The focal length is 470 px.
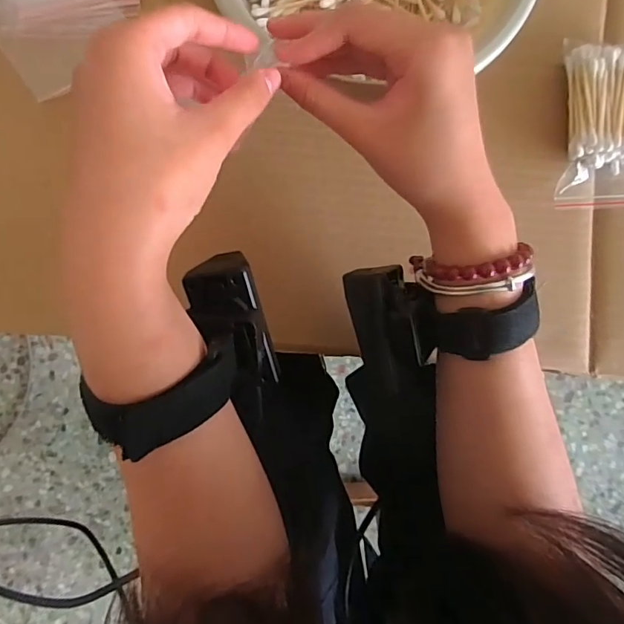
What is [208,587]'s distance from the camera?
8.63 inches

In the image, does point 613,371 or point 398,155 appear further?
point 613,371

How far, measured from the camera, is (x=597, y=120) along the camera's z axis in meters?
0.297

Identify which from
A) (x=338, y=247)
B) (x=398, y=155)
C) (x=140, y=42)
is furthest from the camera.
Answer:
(x=338, y=247)

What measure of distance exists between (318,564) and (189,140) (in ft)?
0.892

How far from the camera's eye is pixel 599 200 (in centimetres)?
32.6

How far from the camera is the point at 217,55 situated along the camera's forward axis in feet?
0.674

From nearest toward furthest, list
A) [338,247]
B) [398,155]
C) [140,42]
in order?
[140,42]
[398,155]
[338,247]

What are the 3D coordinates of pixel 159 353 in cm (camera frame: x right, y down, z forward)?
(-5.6, 1.3, 17.3)

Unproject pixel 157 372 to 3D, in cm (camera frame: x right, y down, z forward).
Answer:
(-5.7, 2.0, 17.4)

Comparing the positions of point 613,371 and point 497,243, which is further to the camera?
point 613,371

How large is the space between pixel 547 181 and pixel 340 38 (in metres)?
0.196

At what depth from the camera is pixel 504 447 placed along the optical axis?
257mm

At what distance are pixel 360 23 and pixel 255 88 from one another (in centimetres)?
5.3

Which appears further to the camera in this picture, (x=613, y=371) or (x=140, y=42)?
(x=613, y=371)

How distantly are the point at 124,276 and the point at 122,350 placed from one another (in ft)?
0.088

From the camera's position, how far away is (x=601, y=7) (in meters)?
0.316

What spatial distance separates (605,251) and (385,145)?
21.0cm

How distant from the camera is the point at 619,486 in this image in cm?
84.0

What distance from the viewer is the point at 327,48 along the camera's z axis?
0.200 m

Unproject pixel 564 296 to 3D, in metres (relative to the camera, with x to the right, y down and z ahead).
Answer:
(0.175, -0.015, 0.331)

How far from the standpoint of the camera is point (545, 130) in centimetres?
32.0
